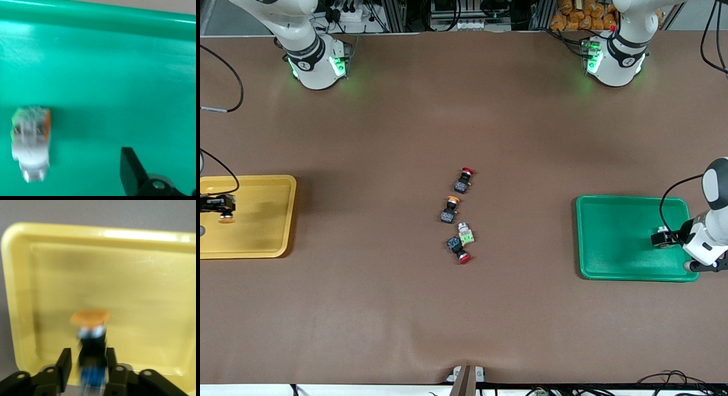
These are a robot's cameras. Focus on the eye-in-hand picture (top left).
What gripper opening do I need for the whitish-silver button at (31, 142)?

It measures about 3.2 centimeters.

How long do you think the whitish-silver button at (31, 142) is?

About 6.9 centimeters, I think.

